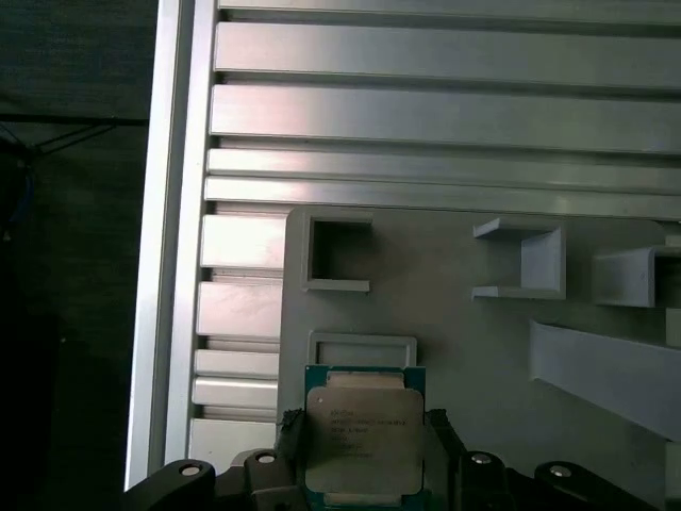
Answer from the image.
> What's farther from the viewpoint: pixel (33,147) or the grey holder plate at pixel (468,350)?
pixel (33,147)
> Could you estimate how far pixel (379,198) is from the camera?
~25 centimetres
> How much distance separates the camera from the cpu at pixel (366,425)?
~15 centimetres
